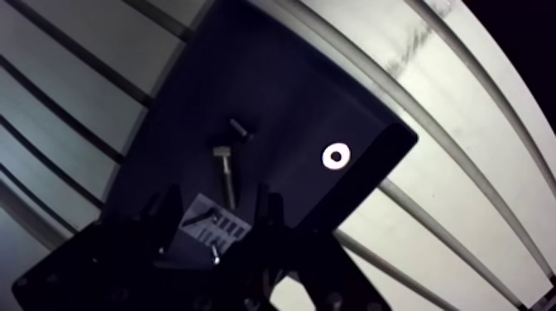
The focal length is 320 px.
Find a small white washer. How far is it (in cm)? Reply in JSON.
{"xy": [338, 147], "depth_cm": 18.9}
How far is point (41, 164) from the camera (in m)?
0.215
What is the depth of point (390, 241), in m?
0.220
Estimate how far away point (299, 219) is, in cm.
21.0
